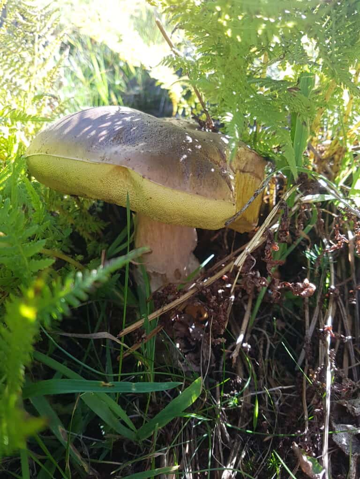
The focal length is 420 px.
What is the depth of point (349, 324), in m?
0.295
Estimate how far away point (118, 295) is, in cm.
29.6
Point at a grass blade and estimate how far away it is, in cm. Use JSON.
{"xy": [92, 387], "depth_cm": 21.2}
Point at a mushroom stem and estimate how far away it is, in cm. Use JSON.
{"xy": [165, 250], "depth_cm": 31.7}
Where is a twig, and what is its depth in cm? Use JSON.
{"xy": [218, 274], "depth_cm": 29.5}
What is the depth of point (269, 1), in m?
0.212
